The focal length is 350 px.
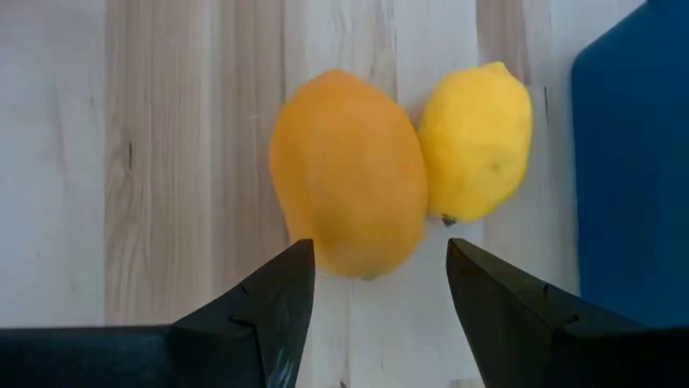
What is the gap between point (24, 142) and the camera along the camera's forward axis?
14.4 cm

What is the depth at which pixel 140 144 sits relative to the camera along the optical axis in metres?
0.15

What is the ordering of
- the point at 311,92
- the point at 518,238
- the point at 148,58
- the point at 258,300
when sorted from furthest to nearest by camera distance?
the point at 518,238 > the point at 148,58 > the point at 311,92 > the point at 258,300

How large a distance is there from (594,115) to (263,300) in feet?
0.59

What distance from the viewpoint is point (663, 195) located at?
5.29 inches

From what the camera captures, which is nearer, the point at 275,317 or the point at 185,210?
the point at 275,317

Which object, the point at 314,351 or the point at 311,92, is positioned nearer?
the point at 311,92

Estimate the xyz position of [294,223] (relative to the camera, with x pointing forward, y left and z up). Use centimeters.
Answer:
(12.8, 2.0, -0.9)

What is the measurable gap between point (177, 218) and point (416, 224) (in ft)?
0.34

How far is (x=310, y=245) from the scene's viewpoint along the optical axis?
102mm

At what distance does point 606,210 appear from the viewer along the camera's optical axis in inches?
6.40

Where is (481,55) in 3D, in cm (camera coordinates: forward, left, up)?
(18.0, -6.8, 7.4)

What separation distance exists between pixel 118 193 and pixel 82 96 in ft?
0.15

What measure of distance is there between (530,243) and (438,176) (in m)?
0.08

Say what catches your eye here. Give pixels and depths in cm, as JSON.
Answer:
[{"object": "yellow lemon", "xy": [477, 140], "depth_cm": 13.0}, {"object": "orange fruit", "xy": [349, 171], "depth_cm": 11.6}]

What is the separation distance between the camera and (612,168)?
15.9cm

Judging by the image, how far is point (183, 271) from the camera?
15.2 cm

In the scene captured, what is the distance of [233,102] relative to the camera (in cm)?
15.8
